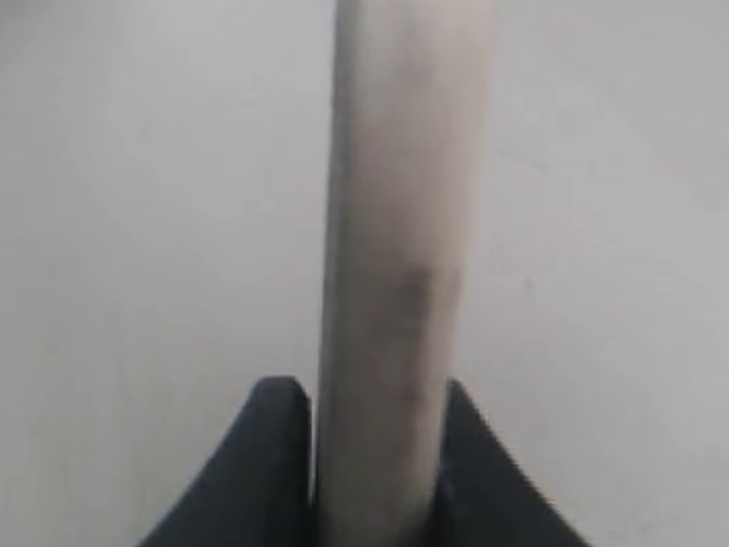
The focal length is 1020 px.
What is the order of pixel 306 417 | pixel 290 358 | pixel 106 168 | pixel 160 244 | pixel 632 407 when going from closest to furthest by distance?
pixel 306 417 → pixel 632 407 → pixel 290 358 → pixel 160 244 → pixel 106 168

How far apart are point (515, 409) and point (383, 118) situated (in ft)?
0.809

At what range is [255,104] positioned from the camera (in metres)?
0.514

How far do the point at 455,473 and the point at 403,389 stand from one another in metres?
0.017

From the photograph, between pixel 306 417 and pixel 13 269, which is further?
pixel 13 269

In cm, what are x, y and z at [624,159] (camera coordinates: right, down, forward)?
(10.1, -4.4, 39.6)

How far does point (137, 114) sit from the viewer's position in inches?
21.24

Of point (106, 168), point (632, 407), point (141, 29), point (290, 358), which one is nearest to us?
point (632, 407)

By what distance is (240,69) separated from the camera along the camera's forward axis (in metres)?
0.553

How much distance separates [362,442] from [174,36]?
569mm

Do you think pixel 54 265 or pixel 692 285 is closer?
pixel 692 285

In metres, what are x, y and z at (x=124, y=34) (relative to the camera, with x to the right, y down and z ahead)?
(-0.154, -0.154, 0.642)

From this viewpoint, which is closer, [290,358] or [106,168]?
[290,358]

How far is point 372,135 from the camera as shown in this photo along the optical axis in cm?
7.0

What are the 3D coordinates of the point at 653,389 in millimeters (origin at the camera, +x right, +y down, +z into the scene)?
(83, 33, 300)

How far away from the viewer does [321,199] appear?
0.426 m

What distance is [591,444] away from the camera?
0.290m

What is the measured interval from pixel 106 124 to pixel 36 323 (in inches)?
6.51

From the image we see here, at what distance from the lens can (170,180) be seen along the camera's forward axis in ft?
1.548

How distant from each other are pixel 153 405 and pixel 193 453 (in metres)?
0.031

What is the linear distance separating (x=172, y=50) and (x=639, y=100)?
0.295m

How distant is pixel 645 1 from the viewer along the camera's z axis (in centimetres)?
50.0

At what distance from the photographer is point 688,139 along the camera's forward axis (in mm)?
396
